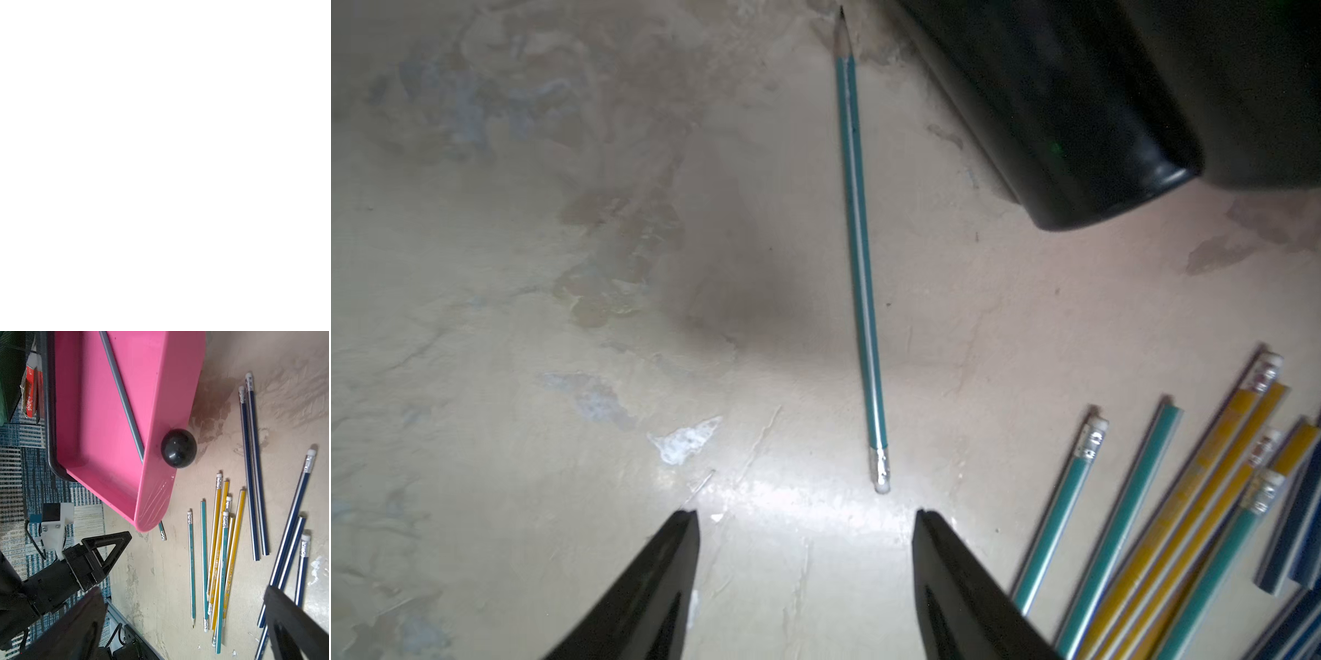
sideways and up-down gripper shift to the dark navy striped pencils at [249, 474] (centimeters) = right: 7.5 / up: 1.1
jaw tips to the dark navy striped pencils at [249, 474] forward along the gripper's axis (centimeters) = 14.0
